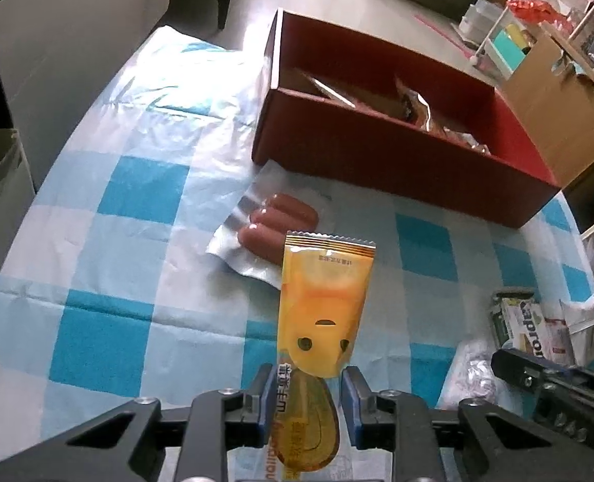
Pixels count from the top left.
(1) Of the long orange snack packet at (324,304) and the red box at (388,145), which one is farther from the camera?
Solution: The red box.
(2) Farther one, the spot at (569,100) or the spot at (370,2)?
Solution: The spot at (370,2).
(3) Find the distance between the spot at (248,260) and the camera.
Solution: 23.5 cm.
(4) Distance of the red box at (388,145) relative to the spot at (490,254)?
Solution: 14.2 cm.
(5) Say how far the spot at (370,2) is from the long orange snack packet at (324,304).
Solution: 163.1 cm.
